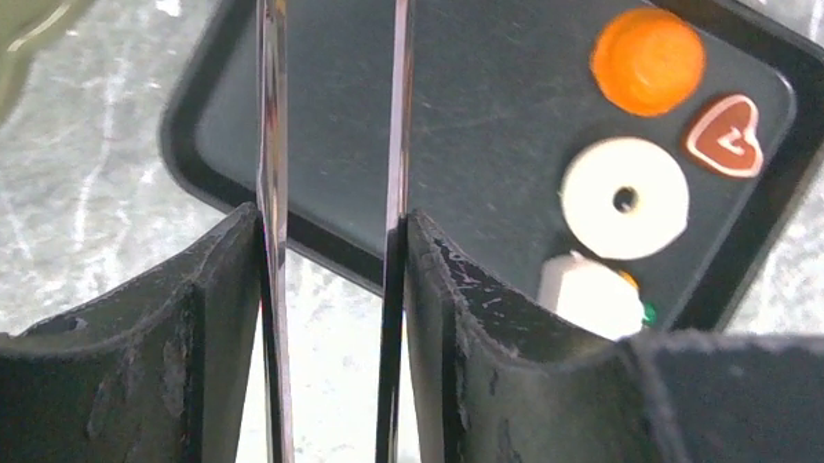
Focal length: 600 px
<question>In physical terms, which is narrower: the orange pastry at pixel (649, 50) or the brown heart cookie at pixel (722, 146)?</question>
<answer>the brown heart cookie</answer>
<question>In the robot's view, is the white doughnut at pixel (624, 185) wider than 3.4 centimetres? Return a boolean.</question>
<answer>true</answer>
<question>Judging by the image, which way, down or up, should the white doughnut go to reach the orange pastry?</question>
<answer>up</answer>
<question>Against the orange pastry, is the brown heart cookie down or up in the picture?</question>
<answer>down</answer>
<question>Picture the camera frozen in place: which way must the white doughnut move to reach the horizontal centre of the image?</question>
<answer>left</answer>
